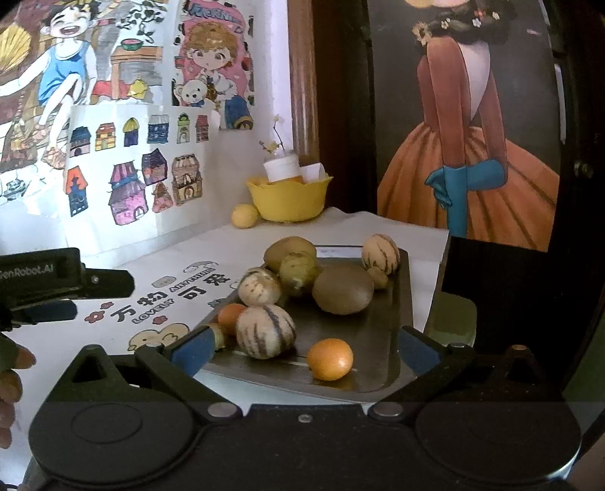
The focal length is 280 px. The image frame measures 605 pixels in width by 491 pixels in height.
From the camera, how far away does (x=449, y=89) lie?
0.649 metres

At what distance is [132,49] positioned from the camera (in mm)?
347

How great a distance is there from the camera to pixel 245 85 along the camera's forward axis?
630mm

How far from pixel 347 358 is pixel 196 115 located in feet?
1.875

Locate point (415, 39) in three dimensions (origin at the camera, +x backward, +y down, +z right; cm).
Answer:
(-62.8, -68.9, 34.4)

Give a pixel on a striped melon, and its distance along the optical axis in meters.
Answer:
(265, 331), 0.226 meters

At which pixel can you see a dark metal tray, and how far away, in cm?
(378,363), 22.2 cm

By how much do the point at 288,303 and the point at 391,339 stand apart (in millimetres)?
132

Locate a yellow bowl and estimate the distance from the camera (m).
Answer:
[287,196], 0.608 m

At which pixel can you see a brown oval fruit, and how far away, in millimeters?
[342,289], 284 millimeters

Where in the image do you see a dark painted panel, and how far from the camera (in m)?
[473, 151], 0.686 m

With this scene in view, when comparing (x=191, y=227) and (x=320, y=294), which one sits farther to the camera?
(x=191, y=227)

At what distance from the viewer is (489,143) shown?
25.54 inches

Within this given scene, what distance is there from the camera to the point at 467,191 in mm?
739

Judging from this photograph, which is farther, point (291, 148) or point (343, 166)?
point (343, 166)

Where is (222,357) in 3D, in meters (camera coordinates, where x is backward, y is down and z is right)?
(-0.246, 0.091, -0.077)

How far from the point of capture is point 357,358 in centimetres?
23.3

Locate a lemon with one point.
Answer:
[245,215]

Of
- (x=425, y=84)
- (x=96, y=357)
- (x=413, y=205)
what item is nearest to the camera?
(x=96, y=357)

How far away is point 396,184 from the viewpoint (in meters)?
0.858

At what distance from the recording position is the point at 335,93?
0.766 meters

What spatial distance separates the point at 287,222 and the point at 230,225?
0.463 feet

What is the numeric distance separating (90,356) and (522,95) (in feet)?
3.225
